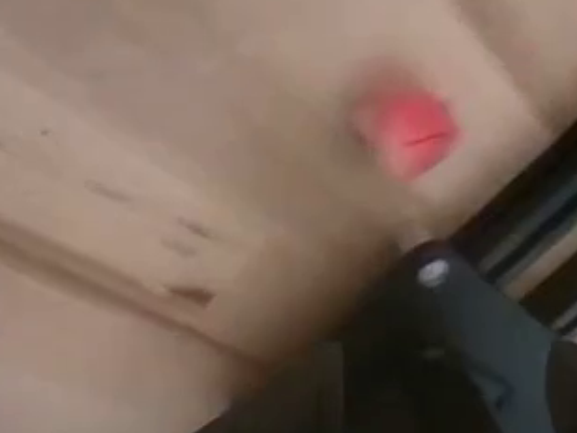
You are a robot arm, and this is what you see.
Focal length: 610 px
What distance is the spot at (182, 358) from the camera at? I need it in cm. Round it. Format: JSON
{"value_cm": 24}
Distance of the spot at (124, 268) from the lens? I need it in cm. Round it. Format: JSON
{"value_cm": 21}
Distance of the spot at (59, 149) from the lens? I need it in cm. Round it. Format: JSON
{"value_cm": 18}
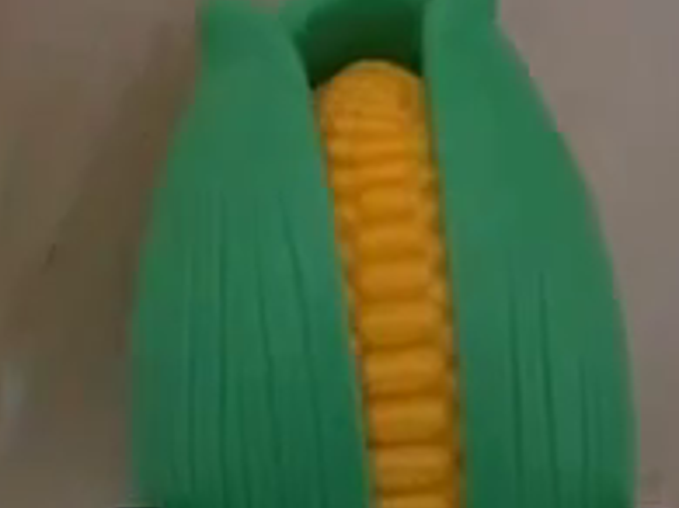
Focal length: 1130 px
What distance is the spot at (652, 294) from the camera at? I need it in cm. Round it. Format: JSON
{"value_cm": 16}
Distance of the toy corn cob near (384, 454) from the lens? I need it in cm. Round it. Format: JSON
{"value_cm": 10}
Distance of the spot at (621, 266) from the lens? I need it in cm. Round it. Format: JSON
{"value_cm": 16}
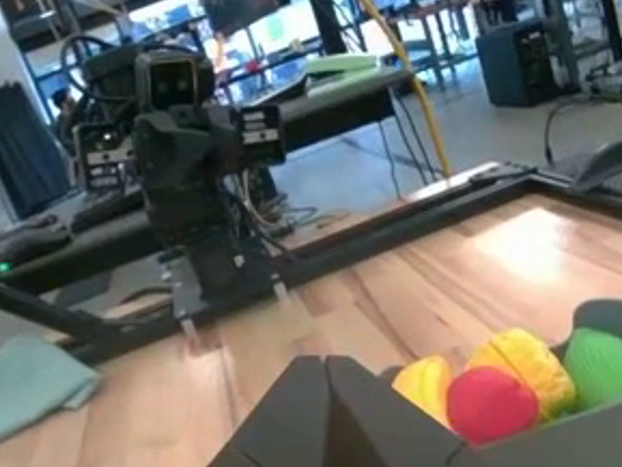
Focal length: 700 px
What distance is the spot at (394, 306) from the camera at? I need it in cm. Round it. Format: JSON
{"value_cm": 64}
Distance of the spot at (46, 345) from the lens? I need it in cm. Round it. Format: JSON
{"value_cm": 73}
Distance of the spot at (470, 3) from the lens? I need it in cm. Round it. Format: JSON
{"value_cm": 457}
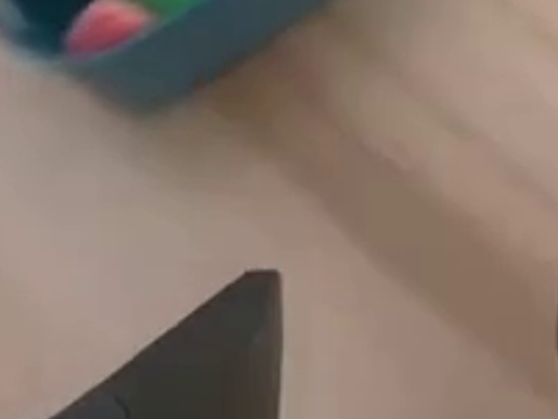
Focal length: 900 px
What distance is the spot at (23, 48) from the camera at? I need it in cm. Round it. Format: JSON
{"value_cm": 25}
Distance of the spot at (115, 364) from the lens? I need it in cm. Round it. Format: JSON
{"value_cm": 28}
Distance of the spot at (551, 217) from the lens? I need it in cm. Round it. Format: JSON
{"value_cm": 27}
